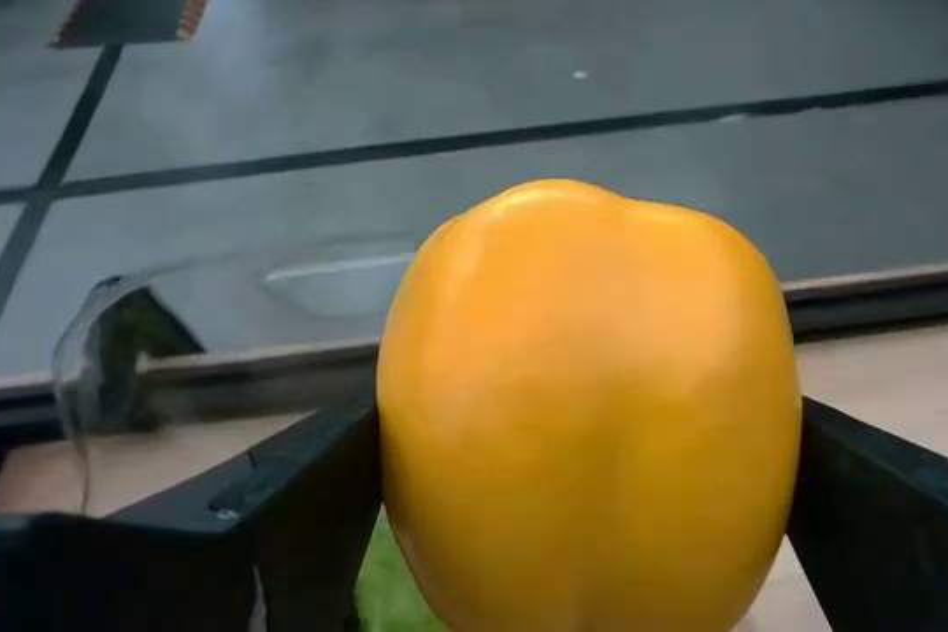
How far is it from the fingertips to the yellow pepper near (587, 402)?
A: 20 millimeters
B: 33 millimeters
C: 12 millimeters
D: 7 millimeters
B
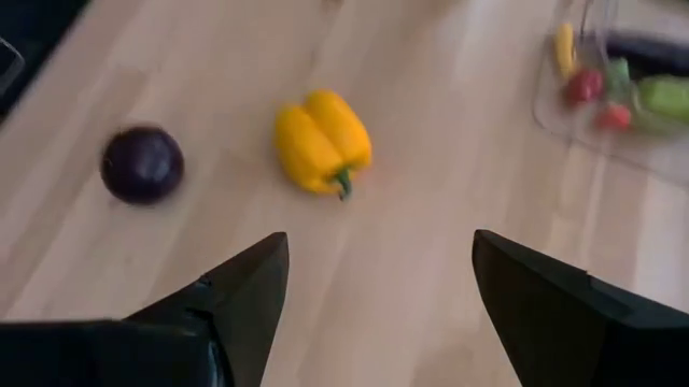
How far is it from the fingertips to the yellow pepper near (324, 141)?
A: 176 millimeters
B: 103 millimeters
A
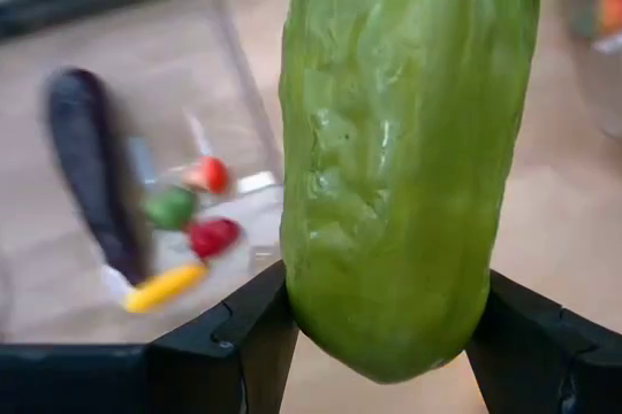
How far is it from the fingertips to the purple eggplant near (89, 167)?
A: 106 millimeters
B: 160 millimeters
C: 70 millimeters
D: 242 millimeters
D
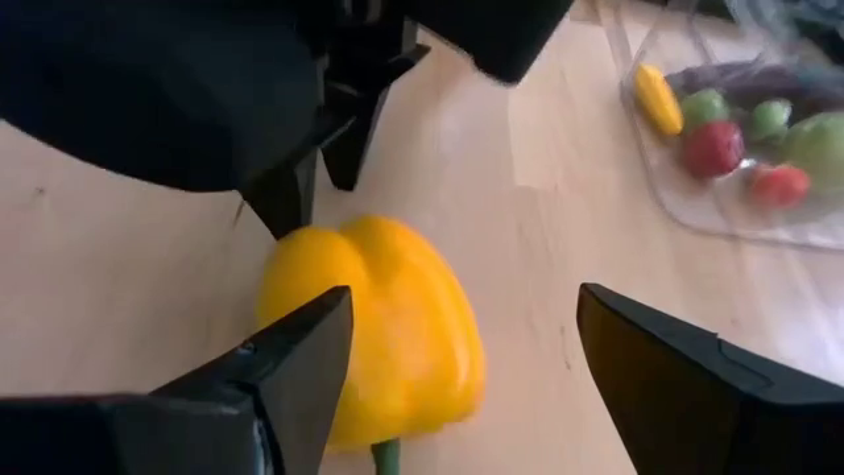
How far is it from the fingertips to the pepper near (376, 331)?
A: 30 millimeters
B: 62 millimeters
A
